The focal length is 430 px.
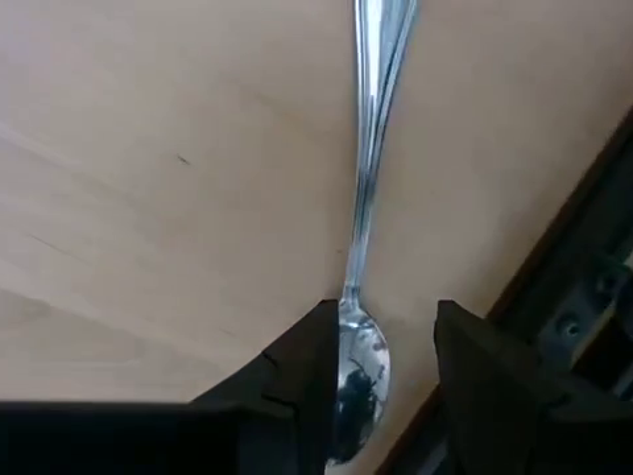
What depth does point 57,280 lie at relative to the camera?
0.466 feet

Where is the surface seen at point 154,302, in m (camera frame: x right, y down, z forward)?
(-0.054, 0.022, 0.147)

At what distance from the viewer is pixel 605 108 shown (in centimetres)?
13.6

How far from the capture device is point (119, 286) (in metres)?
0.144

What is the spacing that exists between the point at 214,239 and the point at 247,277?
17 millimetres

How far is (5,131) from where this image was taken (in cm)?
12.6

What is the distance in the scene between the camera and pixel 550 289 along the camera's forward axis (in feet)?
0.464

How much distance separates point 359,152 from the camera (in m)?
0.135

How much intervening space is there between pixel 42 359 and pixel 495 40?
0.182 meters

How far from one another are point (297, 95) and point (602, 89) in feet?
0.333

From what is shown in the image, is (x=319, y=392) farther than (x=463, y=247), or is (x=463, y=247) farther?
(x=463, y=247)

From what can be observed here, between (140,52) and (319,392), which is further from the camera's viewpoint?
(140,52)

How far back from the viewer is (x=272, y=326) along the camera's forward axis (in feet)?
0.506

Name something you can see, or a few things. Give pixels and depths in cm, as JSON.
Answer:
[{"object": "black frame rail", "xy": [595, 218], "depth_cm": 13.4}, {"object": "spoon", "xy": [365, 198], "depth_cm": 14.0}]

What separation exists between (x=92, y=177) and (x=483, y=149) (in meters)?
0.124

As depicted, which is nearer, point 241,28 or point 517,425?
point 517,425

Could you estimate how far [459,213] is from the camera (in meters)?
0.145

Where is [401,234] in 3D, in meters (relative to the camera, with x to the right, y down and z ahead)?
(0.030, -0.001, 0.146)
